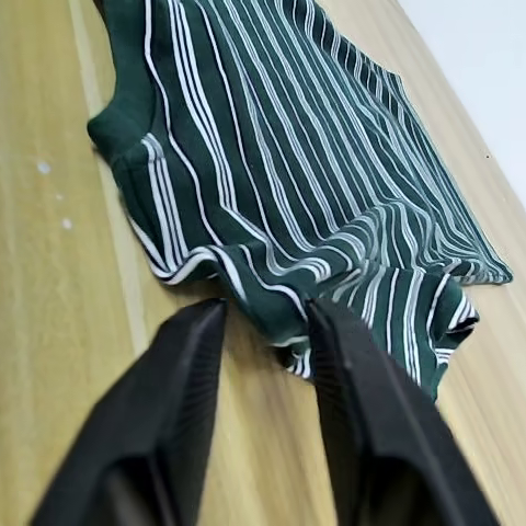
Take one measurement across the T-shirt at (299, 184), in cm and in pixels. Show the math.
Real size: about 24.6 cm
Edge pixels: (113, 54), (472, 305)
Size in pixels = sqrt((472 - 113)^2 + (305 - 54)^2) = 438 px
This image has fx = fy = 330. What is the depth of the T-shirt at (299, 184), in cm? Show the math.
Distance from the camera = focal length * real size / size in pixels = 330 * 24.6 / 438 = 18.5 cm
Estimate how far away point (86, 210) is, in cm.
11.9
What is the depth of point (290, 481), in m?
0.124
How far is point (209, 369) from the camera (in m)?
0.080
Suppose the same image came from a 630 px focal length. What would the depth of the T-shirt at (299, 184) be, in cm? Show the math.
Distance from the camera = focal length * real size / size in pixels = 630 * 24.6 / 438 = 35.4 cm
